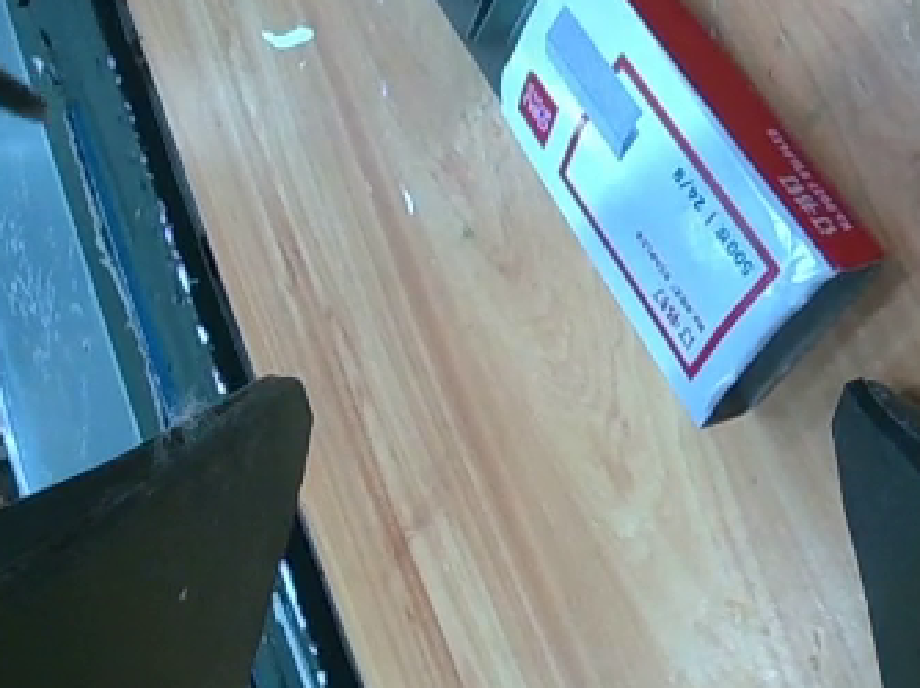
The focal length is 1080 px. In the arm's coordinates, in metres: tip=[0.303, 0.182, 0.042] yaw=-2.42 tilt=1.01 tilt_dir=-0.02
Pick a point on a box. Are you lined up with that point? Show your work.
Box: pixel (725, 246)
Spot straight below the gripper: (676, 372)
Error right in the picture ≈ 0.009 m
Error up in the picture ≈ 0.021 m
Picture right, in the arm's axes = (cos(yaw), sin(yaw)) = (cos(-2.42), sin(-2.42)) = (-0.751, -0.661)
Picture up, in the arm's axes = (-sin(yaw), cos(yaw)) = (0.661, -0.751)
Move = error right × picture right + error up × picture up = 0.009 × (-0.751, -0.661) + 0.021 × (0.661, -0.751) = (0.007, -0.022) m
New position = tip + move = (0.303, 0.182) + (0.007, -0.022) = (0.310, 0.160) m
Length of the move = √(0.007² + (-0.022)²) = 0.023 m
Lined up (within 0.02 m)? 0.023 ≥ 0.02, so no
